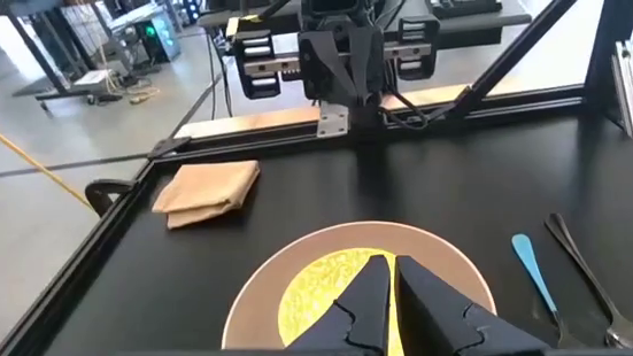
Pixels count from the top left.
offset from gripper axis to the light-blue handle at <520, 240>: right by 159mm, then down by 107mm
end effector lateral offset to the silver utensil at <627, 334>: right by 205mm
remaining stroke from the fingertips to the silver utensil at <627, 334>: 147mm
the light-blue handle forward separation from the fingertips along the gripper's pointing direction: 259mm
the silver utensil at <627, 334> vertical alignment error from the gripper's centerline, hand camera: down by 139mm
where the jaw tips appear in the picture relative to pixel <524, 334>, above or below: above
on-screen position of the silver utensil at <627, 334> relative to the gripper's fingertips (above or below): below
